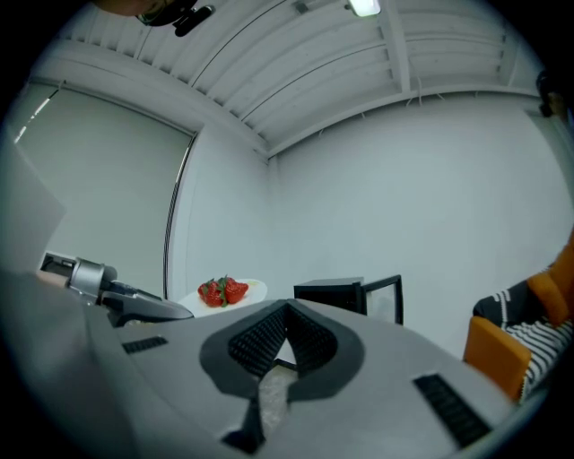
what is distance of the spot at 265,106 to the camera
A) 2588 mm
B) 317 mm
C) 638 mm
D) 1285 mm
D)
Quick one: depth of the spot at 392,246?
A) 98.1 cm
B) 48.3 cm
A)
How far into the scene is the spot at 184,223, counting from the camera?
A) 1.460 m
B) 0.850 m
B)
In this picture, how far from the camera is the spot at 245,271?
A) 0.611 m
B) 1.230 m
B)
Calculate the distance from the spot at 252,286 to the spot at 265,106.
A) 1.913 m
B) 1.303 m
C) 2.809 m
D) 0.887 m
A)
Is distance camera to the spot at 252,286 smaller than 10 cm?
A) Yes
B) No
B)
